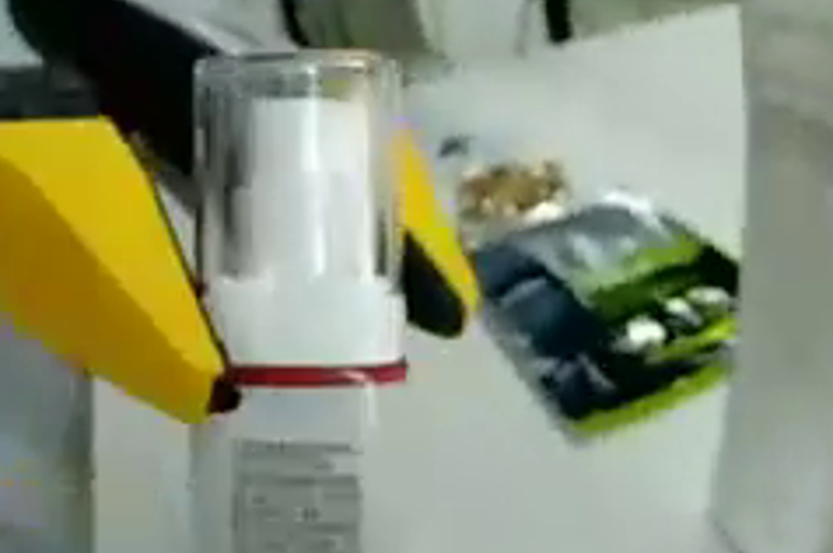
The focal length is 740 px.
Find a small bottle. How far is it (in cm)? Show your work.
Pixel: (302, 236)
Endpoints: (197, 448), (369, 448)
Apparent span = 369 - 197 = 172 px
Real span ≈ 2.2 cm
Depth = focal length × real span / apparent span = 740 × 2.2 / 172 = 9.5 cm
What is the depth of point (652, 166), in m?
0.406
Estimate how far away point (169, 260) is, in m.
0.090
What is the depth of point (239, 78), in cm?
9.1
